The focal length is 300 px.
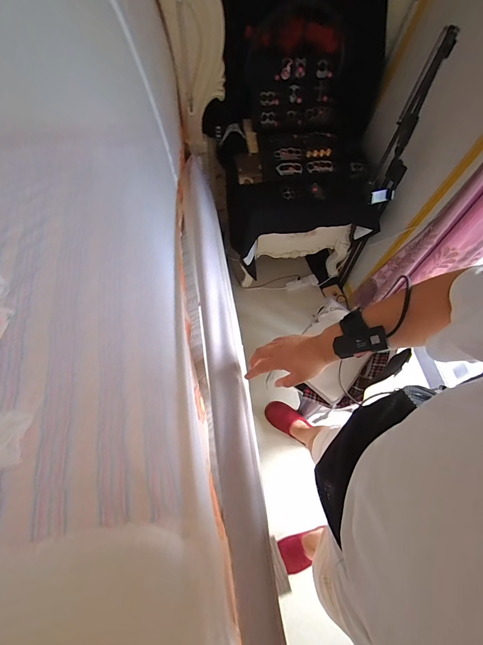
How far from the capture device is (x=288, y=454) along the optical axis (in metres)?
1.340

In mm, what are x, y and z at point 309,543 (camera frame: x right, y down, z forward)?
(256, 828, 1139)

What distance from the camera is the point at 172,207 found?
112.2 centimetres

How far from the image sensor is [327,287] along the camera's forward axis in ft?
5.976

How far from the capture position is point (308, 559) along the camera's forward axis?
3.620 ft

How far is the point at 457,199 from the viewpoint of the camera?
3.190ft

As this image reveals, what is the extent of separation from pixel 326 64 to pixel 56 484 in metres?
1.783

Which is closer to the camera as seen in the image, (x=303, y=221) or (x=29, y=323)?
(x=29, y=323)

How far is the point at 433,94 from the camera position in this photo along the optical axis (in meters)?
0.904

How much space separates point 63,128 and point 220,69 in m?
0.737

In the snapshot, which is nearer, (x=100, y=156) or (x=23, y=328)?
(x=23, y=328)

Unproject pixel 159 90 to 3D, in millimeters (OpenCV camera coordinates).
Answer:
(-303, -857, 1124)

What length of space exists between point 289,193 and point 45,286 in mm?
999

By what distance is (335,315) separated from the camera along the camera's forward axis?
1296 mm

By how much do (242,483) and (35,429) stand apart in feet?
2.317

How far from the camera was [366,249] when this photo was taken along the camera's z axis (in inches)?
59.42

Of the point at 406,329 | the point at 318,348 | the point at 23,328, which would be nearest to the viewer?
the point at 406,329

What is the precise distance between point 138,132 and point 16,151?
54.4cm

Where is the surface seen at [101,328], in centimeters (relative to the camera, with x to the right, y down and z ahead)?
(-48.8, 2.0, 106.2)

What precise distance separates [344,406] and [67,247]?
48.55 inches

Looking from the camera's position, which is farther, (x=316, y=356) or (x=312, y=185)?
(x=312, y=185)

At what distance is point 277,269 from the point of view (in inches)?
70.64

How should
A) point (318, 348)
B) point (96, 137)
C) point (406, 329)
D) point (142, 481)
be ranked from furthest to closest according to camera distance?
point (96, 137)
point (142, 481)
point (318, 348)
point (406, 329)
